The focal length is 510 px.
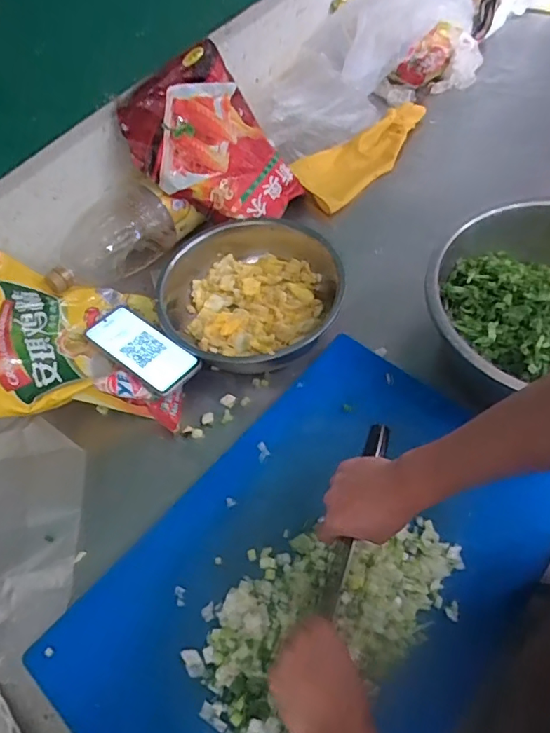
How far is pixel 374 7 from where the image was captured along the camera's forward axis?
95.6 centimetres

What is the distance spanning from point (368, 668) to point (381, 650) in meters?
0.021

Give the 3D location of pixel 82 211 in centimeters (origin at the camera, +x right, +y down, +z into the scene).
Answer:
(-29.7, -23.9, 78.6)

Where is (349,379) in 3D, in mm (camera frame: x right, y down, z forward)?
(99, 17, 677)

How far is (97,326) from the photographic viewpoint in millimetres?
724

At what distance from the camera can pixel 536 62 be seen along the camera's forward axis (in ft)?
3.500

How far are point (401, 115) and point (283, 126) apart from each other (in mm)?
254

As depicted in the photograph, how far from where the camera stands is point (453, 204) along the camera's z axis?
0.885m

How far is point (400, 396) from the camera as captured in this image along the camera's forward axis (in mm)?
655

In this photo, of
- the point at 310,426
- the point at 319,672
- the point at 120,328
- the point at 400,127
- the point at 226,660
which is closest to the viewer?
the point at 319,672

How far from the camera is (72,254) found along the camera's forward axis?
741mm

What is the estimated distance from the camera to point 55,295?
28.87 inches

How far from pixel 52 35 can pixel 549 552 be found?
2.493ft

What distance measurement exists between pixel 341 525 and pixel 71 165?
0.610 metres

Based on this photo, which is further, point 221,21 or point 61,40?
point 221,21

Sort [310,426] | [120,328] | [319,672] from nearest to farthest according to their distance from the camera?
1. [319,672]
2. [310,426]
3. [120,328]

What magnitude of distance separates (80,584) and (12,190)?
501 millimetres

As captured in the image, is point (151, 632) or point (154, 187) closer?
point (151, 632)

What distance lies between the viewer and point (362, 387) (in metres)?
0.669

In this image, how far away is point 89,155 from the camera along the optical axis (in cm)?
73.7

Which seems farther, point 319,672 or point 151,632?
point 151,632

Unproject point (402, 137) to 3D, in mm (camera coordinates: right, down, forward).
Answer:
(235, -423, 941)

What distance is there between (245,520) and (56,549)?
23.5 centimetres
